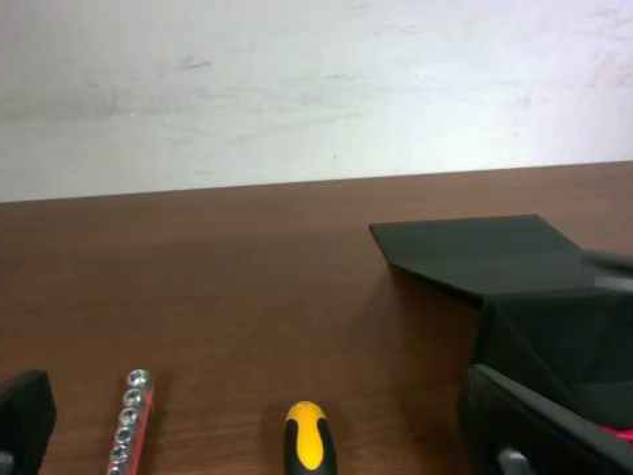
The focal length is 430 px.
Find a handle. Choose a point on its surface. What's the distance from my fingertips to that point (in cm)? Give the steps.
Where the fingertips would meet: at (254, 390), depth ~ 9.5 cm
Handle: at (307, 442), depth ~ 23.4 cm
Forward = object depth - fingertip depth = 23.4 - 9.5 = 13.9 cm
Right of the fingertips ~ 2.8 cm
Down from the fingertips ~ 7.8 cm
Total distance = sqrt(forward**2 + right**2 + down**2) = sqrt(13.9**2 + 2.8**2 + 7.8**2) = 16.2 cm
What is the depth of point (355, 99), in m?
0.564
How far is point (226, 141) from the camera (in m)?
0.577
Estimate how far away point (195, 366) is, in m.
0.325
